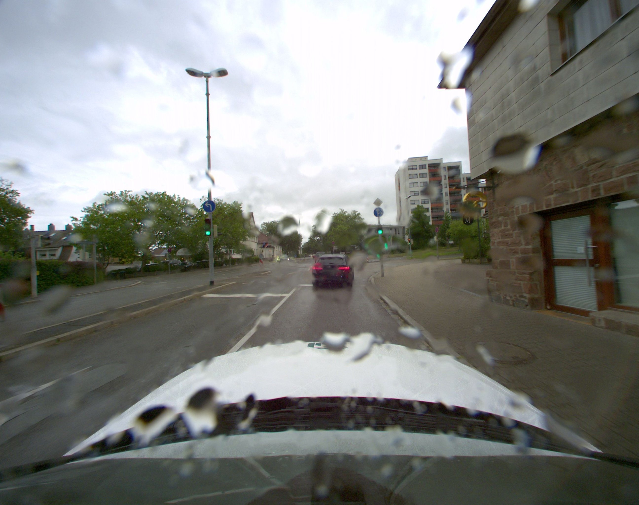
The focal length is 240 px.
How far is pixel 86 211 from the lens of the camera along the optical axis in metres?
32.8

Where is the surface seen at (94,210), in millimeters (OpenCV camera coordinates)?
(-30614, -5360, 31949)

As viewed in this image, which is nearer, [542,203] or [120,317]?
[542,203]

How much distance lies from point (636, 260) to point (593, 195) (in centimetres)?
115

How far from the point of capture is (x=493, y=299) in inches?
239

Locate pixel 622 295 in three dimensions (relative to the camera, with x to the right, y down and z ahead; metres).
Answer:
(4.84, 0.71, 3.89)

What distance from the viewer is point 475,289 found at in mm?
7870

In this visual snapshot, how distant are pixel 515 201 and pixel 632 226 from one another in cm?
193

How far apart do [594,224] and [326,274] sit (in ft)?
25.4

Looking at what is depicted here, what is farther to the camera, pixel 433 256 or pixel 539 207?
pixel 433 256

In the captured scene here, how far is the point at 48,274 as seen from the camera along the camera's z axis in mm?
4169

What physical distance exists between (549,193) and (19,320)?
960 cm

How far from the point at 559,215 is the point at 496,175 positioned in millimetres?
1729

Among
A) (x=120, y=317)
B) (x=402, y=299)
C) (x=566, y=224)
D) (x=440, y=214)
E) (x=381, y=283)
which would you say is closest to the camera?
(x=566, y=224)

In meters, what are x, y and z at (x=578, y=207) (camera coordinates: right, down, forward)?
(4.66, -0.78, 4.37)

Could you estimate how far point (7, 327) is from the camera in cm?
382

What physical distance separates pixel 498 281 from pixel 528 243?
1.18m

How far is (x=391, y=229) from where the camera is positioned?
74219 mm

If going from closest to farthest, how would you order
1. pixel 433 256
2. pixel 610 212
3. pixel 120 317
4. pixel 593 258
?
pixel 610 212, pixel 593 258, pixel 120 317, pixel 433 256

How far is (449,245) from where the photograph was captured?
64544 millimetres

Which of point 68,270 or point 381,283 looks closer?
point 68,270

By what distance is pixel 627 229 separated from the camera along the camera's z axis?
3.74m

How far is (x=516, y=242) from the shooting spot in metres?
5.41
